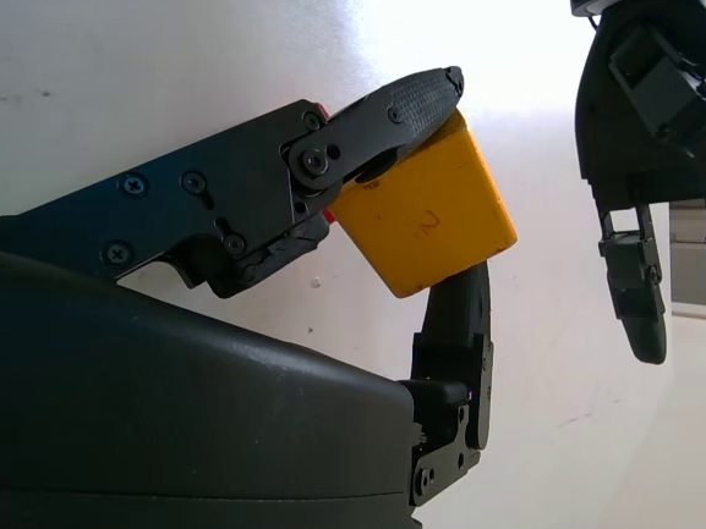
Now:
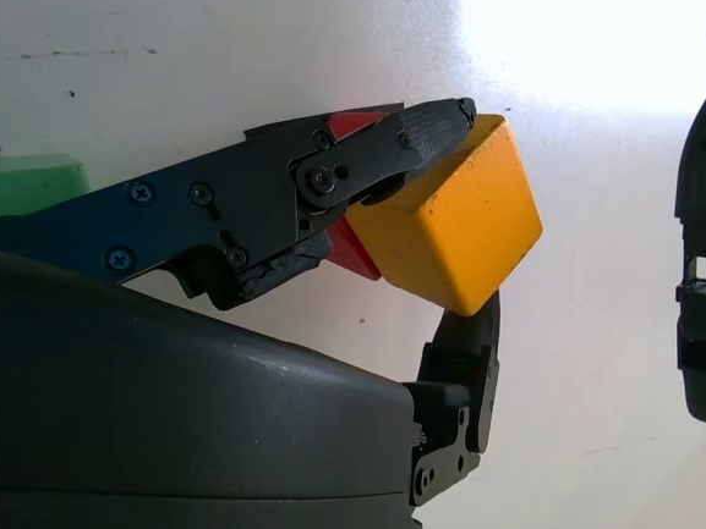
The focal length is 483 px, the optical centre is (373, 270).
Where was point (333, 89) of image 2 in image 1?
[238, 108]
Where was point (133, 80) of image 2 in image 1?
[31, 121]
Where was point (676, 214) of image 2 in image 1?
[582, 176]
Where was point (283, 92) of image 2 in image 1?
[188, 116]
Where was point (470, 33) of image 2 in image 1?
[363, 41]
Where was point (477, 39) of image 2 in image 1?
[371, 46]
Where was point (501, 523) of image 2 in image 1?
[489, 512]
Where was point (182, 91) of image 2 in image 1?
[85, 127]
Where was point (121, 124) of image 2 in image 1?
[25, 166]
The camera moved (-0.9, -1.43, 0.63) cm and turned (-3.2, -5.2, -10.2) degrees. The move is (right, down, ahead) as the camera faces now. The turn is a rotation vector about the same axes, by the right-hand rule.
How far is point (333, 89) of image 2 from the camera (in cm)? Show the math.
Match in image 1: (238, 108)
Lens distortion: small
With the camera's turn undone = (238, 108) rotated by (3.2, 5.2, 10.2) degrees = (315, 63)
Shift in y = 63 - 89 = -26 px
Pixels from centre = 63 - 270 = -207 px
Depth = (focal length * move down - pixels from centre * move ahead) / shift = (483 * (-1.43) - (-207) * 0.63) / (-26) = (-690.69 - (-130.41)) / (-26) = -560.28 / (-26) = 21.5 cm
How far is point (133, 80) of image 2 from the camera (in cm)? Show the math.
Match in image 1: (31, 121)
Lens distortion: small
With the camera's turn undone = (31, 121) rotated by (3.2, 5.2, 10.2) degrees = (119, 47)
Shift in y = 47 - 80 = -33 px
Pixels from centre = 47 - 270 = -223 px
Depth = (focal length * move down - pixels from centre * move ahead) / shift = (483 * (-1.43) - (-223) * 0.63) / (-33) = (-690.69 - (-140.49)) / (-33) = -550.2 / (-33) = 16.7 cm
